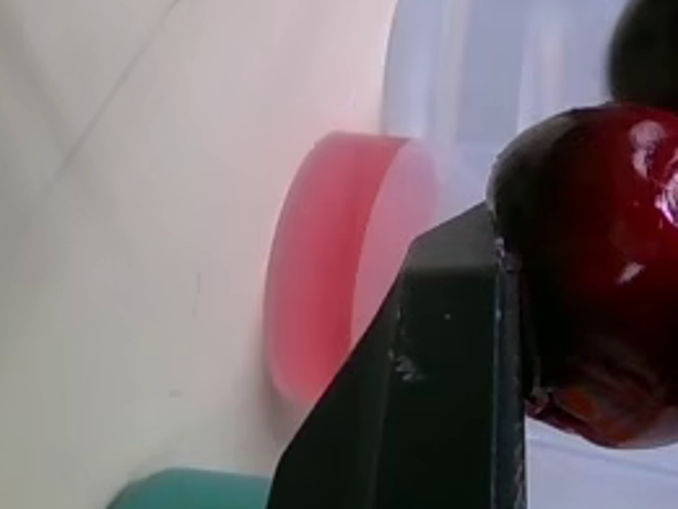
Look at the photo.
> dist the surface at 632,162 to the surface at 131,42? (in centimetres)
approximately 33.8 centimetres
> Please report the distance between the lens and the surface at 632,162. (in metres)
approximately 0.086 metres
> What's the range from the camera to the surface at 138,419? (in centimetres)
approximately 46.0 centimetres
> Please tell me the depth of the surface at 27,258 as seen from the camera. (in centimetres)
approximately 36.6 centimetres
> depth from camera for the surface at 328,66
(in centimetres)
approximately 59.3 centimetres
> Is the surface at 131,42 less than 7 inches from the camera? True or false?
false
